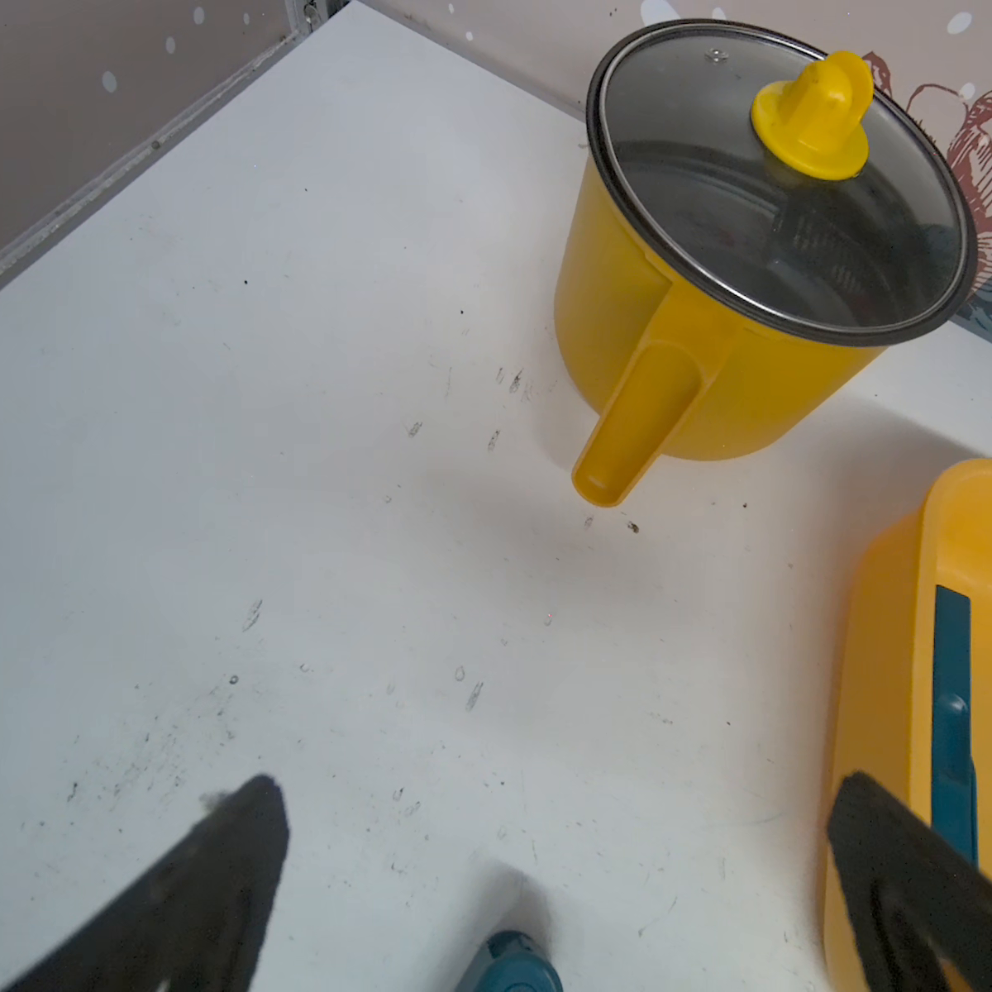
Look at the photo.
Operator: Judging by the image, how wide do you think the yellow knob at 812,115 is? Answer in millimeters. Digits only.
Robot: 39
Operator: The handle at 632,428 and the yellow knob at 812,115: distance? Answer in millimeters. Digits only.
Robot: 124
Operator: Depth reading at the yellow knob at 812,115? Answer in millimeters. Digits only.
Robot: 203
